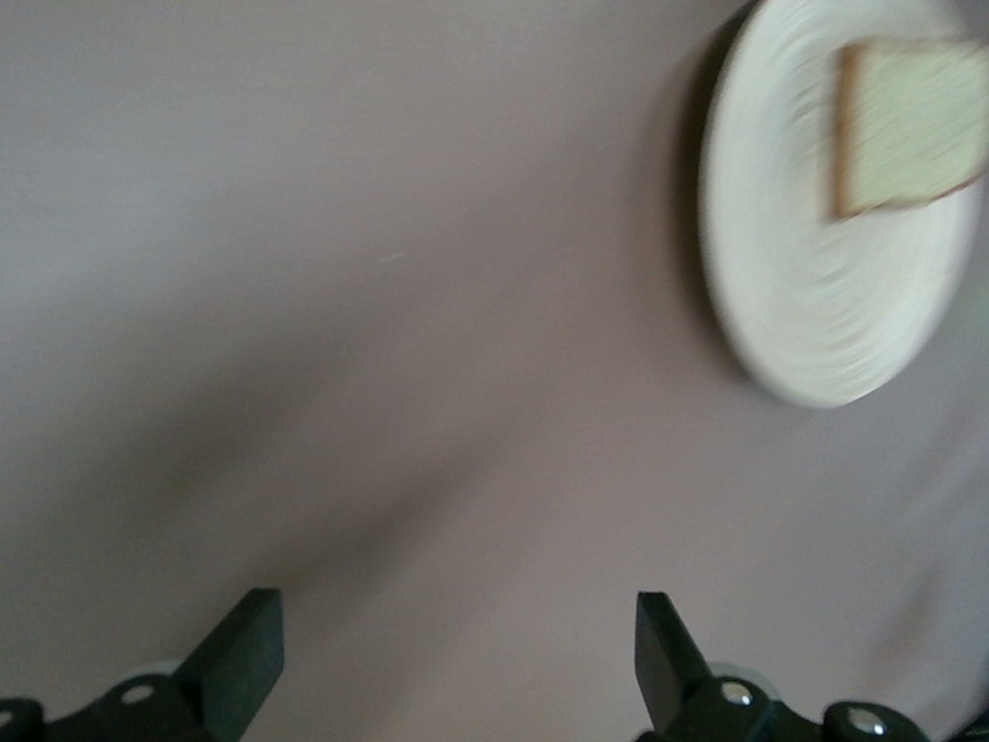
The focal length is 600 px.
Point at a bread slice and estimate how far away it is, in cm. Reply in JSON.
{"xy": [912, 147], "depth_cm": 43.5}
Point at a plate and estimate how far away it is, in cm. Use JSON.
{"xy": [825, 302], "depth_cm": 43.8}
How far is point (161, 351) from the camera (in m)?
0.246
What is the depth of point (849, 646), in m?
0.559
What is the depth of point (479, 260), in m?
0.314
